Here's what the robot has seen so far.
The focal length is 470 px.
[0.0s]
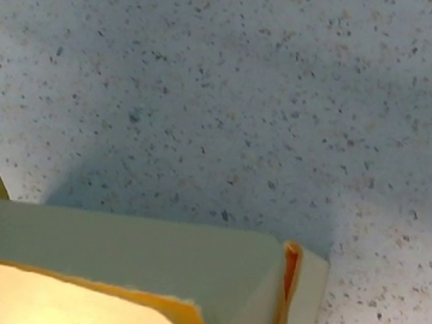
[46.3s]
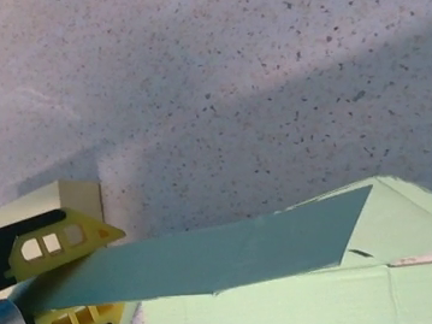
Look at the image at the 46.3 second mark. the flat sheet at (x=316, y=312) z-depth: 10.1 inches
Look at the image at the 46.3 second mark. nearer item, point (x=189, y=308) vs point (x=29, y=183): point (x=189, y=308)
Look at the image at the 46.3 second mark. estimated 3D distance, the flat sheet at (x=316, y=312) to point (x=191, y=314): 3.8 inches
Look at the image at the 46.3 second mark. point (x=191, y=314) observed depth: 12.5 inches
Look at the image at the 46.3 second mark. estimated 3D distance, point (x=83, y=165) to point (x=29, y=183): 3.9 inches
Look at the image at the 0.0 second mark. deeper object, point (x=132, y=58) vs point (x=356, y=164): point (x=132, y=58)
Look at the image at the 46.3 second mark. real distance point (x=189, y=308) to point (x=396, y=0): 8.9 inches
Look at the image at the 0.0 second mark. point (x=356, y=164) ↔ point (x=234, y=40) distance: 3.5 inches
